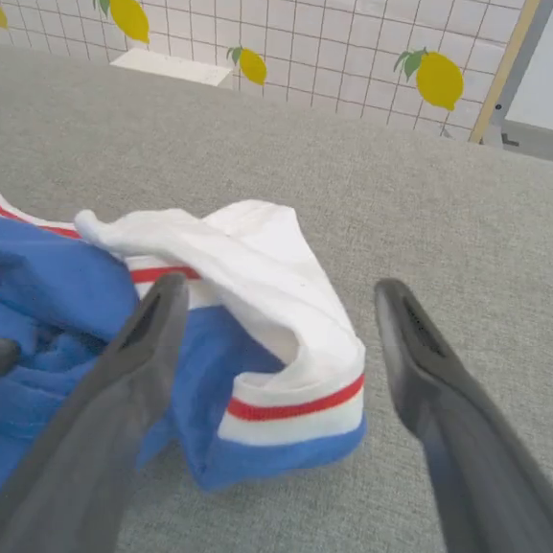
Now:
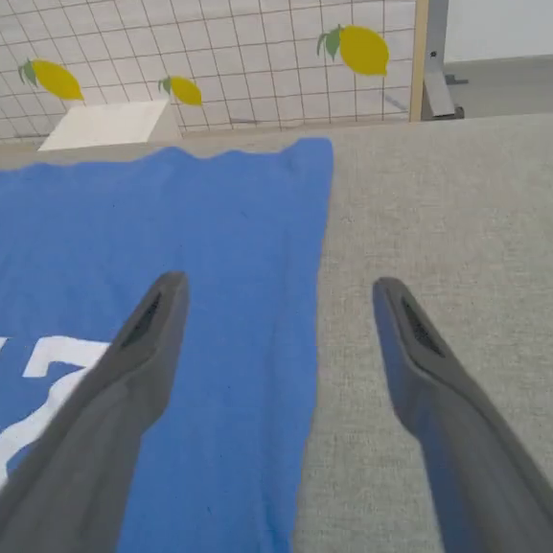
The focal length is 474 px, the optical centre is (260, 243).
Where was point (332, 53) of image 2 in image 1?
[408, 73]
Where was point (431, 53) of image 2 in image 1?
[498, 105]
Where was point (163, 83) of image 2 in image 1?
[232, 52]
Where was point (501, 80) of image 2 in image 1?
[551, 153]
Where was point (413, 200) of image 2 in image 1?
[515, 213]
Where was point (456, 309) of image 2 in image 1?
out of view
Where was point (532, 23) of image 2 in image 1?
out of view
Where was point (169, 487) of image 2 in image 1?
hidden
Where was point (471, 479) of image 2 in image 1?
on the gripper
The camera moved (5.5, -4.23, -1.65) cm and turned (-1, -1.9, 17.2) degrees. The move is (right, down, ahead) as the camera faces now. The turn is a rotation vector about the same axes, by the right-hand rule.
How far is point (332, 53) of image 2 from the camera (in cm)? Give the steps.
Same point in image 1: (408, 73)
Lens distortion: small
Corrected for the turn = (408, 73) rotated by (1, 1.9, -17.2) degrees = (367, 23)
Shift in x = 367 - 332 = 35 px
Pixels from centre = 367 - 260 = 107 px
Depth = (focal length × move right - pixels from centre × move ahead) / shift = (474 × 5.5 - 107 × (-1.65)) / 35 = (2607 - (-176.55)) / 35 = 2783.55 / 35 = 79.5 cm
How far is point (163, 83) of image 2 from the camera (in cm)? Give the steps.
Same point in image 1: (232, 52)
Lens distortion: small
Corrected for the turn = (232, 52) rotated by (1, 1.9, -17.2) degrees = (191, 58)
Shift in x = 191 - 163 = 28 px
Pixels from centre = 191 - 260 = -69 px
Depth = (focal length × move right - pixels from centre × move ahead) / shift = (474 × 5.5 - (-69) × (-1.65)) / 28 = (2607 - 113.85) / 28 = 2493.15 / 28 = 89.0 cm
